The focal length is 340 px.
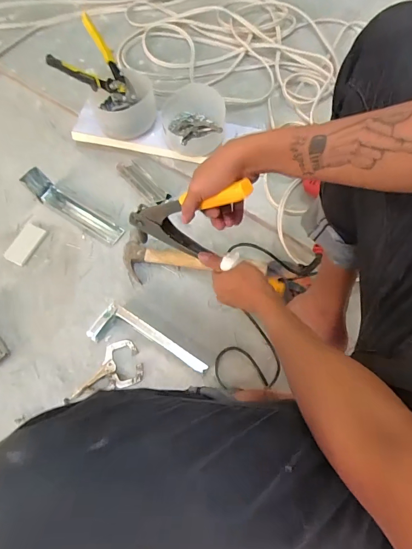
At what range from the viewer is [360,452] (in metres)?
0.247

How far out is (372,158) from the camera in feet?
1.127

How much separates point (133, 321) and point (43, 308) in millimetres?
212

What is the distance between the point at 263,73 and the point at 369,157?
71.6 cm

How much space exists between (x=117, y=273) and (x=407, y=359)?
1.939ft

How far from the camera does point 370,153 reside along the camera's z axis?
343 millimetres

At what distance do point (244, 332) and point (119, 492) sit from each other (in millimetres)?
540

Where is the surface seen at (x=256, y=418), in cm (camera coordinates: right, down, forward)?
(4.2, 11.9, 28.2)

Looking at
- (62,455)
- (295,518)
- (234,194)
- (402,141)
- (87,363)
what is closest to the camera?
(62,455)

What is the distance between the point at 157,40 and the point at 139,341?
809 millimetres

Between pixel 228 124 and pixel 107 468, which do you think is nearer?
pixel 107 468

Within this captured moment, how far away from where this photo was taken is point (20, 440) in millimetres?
217

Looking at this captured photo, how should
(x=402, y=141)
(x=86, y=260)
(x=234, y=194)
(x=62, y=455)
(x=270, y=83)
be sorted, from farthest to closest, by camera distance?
(x=270, y=83) > (x=86, y=260) > (x=234, y=194) > (x=402, y=141) > (x=62, y=455)

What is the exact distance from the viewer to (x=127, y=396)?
270 mm

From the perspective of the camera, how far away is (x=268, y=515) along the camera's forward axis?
0.234 meters

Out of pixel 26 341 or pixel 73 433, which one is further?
pixel 26 341

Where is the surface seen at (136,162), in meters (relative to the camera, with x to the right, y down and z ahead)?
(-0.173, -0.277, 0.841)

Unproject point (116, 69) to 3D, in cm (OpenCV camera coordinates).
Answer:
(-20.0, -46.2, 76.5)

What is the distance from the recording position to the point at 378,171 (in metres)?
0.348

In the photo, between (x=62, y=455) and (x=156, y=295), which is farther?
(x=156, y=295)

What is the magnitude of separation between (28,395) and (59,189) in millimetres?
464

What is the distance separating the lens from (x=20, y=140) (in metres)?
0.852

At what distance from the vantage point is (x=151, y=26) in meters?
0.955
